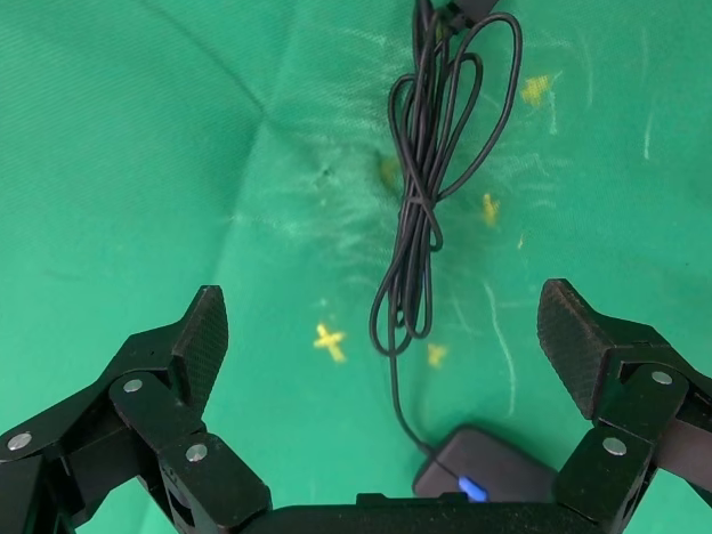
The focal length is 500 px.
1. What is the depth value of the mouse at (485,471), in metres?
about 0.28 metres
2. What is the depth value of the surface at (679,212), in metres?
about 0.27 metres
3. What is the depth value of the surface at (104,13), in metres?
about 0.18 metres
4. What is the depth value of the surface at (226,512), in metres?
about 0.07 metres
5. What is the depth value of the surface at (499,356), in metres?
about 0.27 metres
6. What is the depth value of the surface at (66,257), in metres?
about 0.20 metres
